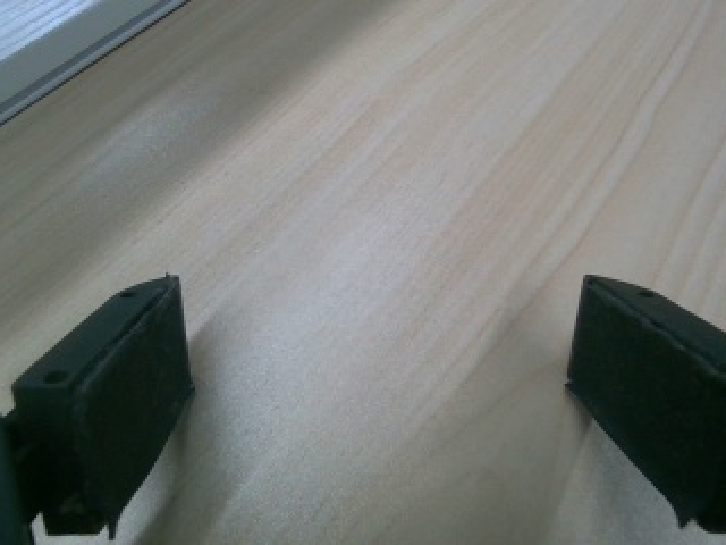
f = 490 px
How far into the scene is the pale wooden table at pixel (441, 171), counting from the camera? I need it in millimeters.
About 130 millimeters
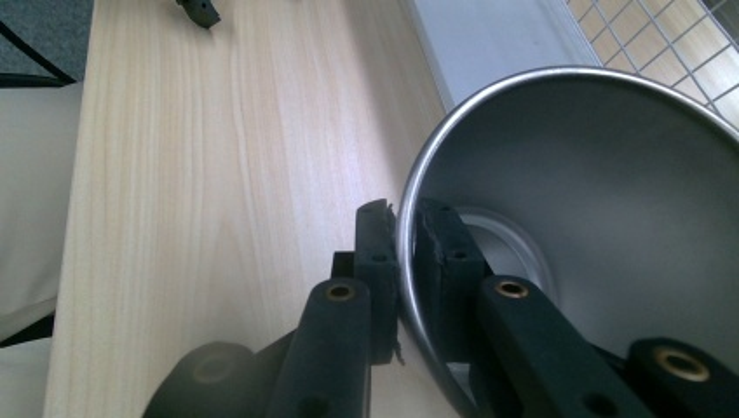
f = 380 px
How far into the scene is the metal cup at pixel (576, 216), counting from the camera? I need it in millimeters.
About 162 millimeters
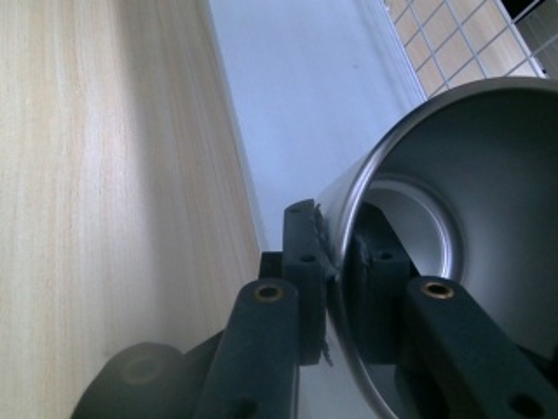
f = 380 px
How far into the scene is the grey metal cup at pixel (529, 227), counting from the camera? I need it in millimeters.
About 150 millimeters
